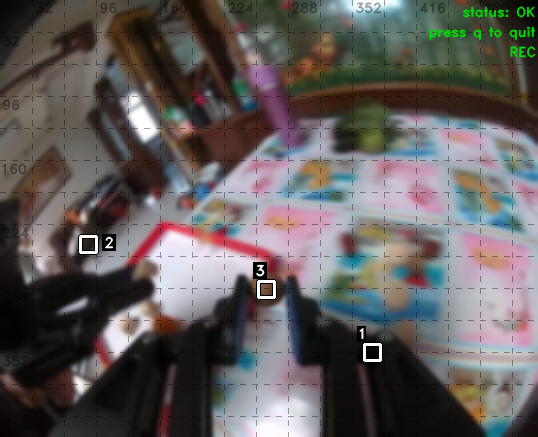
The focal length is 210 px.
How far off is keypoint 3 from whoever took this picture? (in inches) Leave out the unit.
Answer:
4.4
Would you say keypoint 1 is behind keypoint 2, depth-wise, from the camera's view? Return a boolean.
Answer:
False
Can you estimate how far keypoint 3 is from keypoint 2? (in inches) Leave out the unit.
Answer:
158.0
